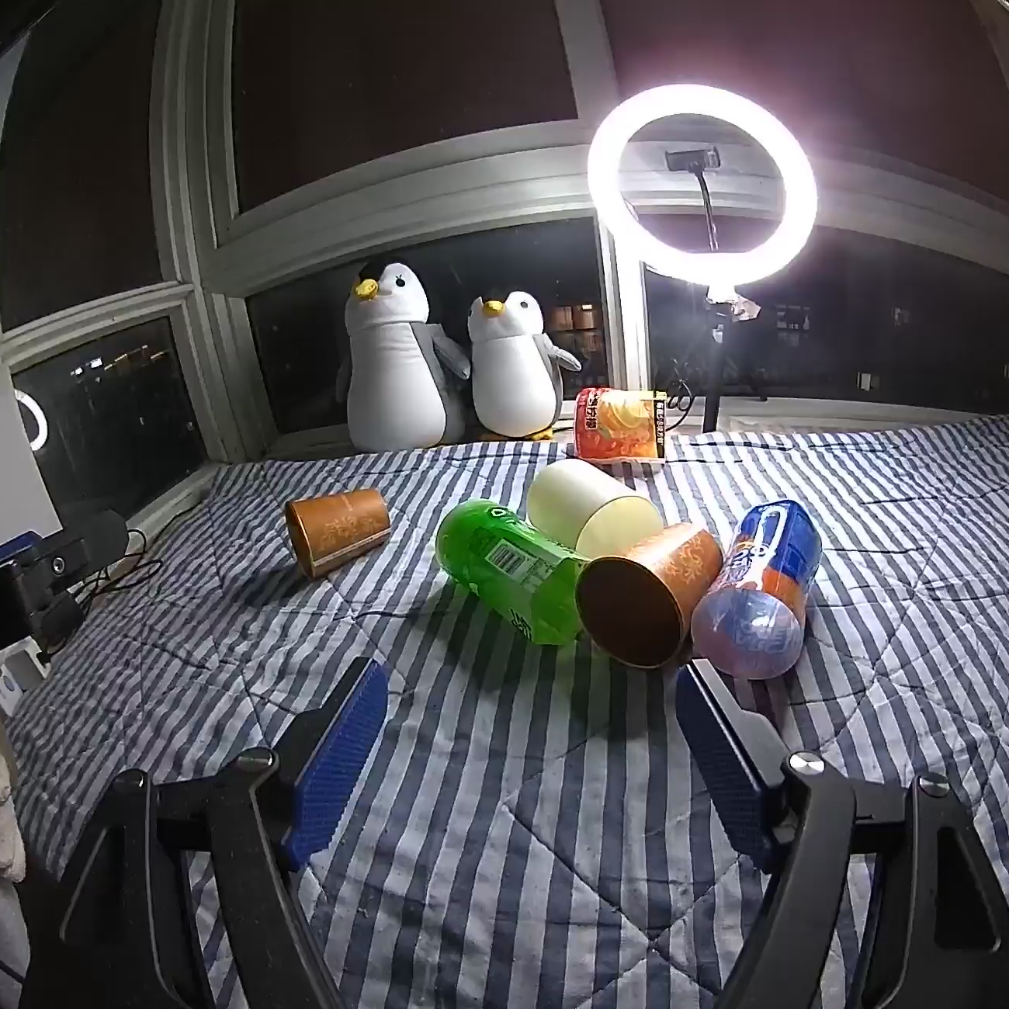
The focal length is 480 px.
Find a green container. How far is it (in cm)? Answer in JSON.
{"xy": [490, 551], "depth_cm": 31.3}
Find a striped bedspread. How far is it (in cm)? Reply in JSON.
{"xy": [528, 846], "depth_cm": 18.8}
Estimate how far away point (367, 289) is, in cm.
55.4
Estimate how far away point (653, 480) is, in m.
0.489
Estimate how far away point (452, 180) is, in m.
0.524
